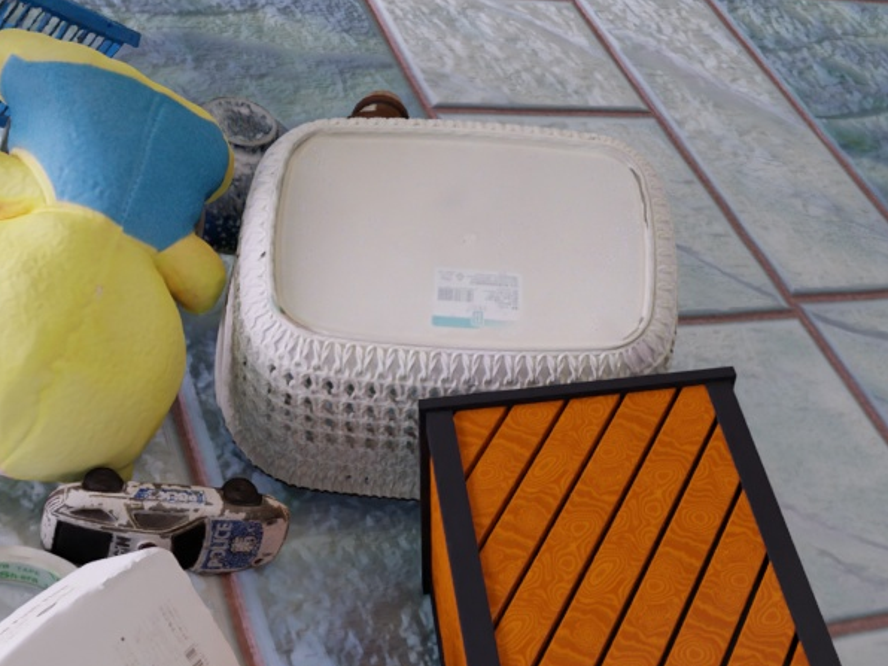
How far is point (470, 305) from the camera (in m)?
0.626
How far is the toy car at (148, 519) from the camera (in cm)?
63.1
